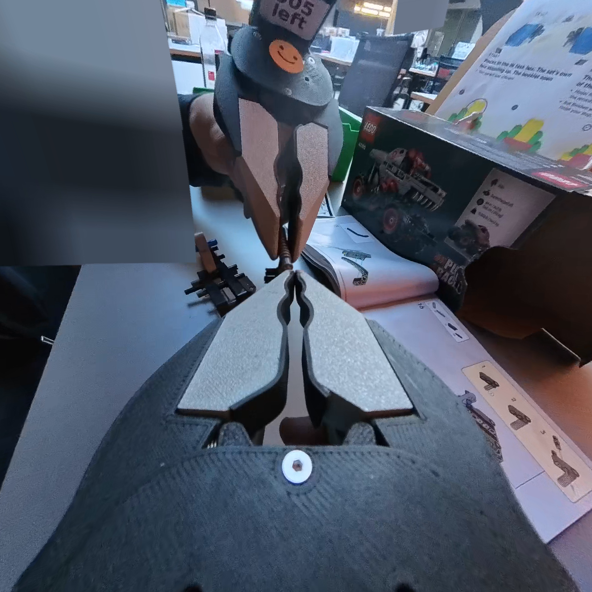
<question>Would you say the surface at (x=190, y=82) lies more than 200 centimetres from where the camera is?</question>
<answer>No.</answer>
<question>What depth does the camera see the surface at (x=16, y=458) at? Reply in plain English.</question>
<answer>Approximately 15.3 centimetres.</answer>
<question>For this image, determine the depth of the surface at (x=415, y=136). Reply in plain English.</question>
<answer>Maybe 27.8 centimetres.</answer>
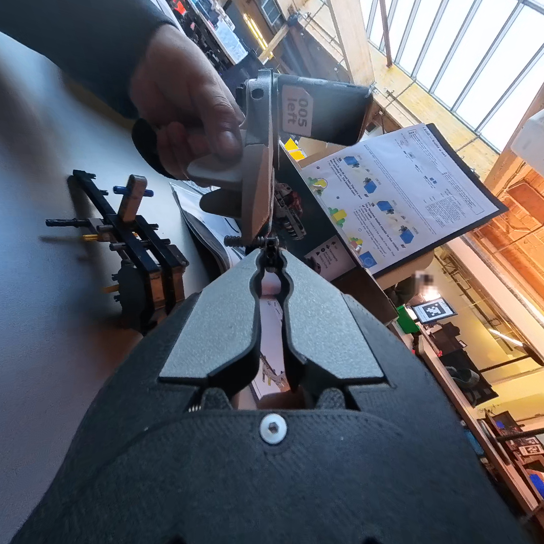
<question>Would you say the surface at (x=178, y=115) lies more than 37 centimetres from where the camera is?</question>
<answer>No.</answer>
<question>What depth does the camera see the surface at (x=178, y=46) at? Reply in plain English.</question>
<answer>Approximately 17.0 centimetres.</answer>
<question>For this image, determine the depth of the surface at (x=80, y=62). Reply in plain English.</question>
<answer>Maybe 18.5 centimetres.</answer>
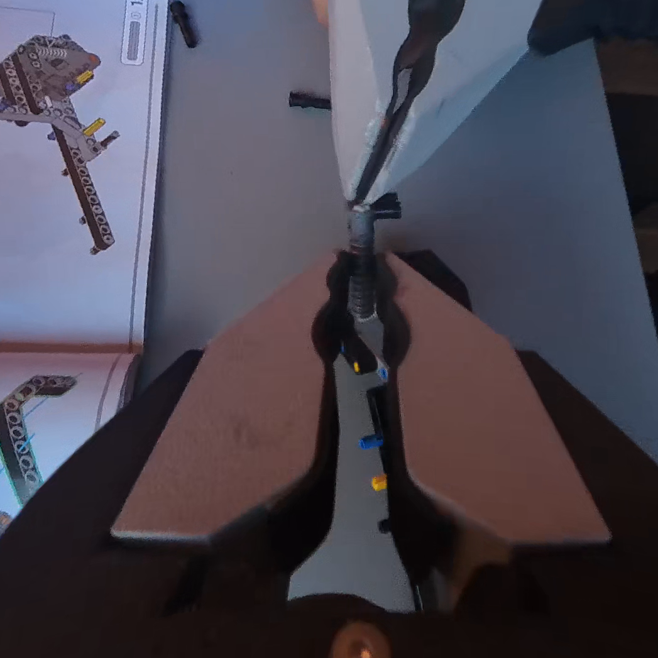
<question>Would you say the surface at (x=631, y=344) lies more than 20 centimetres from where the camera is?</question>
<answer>Yes.</answer>
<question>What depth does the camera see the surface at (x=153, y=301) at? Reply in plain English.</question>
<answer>Approximately 22.4 centimetres.</answer>
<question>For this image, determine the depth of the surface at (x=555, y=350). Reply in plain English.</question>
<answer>Maybe 24.4 centimetres.</answer>
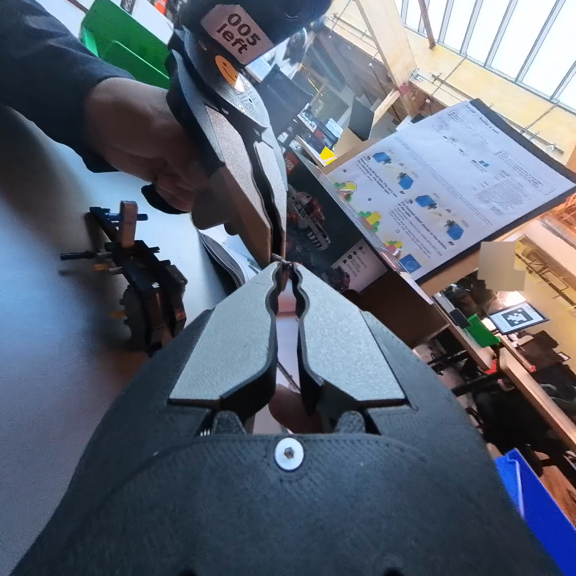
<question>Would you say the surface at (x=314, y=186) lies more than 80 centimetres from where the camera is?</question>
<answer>No.</answer>
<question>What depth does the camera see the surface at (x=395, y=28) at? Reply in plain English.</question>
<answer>Approximately 493.4 centimetres.</answer>
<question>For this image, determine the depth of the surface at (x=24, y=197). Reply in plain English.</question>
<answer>Maybe 20.4 centimetres.</answer>
